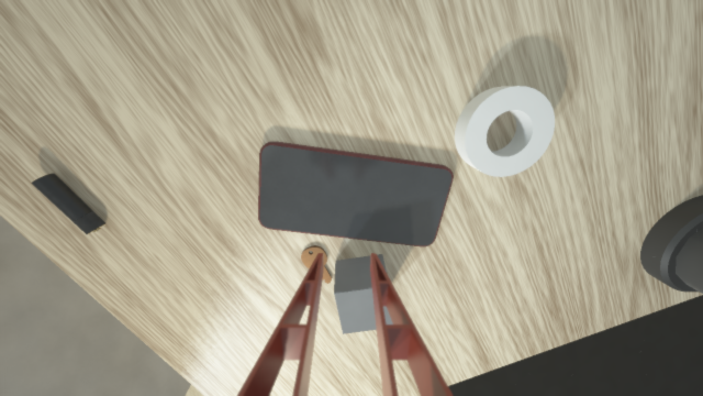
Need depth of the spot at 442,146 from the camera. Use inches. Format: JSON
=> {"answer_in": 8.2}
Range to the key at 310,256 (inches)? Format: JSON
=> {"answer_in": 9.4}
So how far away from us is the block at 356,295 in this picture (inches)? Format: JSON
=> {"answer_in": 8.1}
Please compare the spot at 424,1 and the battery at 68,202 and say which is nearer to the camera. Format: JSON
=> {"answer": "spot at 424,1"}
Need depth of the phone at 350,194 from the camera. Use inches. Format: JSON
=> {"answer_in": 8.3}
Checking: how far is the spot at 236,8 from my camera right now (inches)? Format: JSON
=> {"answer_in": 6.8}
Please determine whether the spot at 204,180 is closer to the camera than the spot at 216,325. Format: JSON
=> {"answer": true}
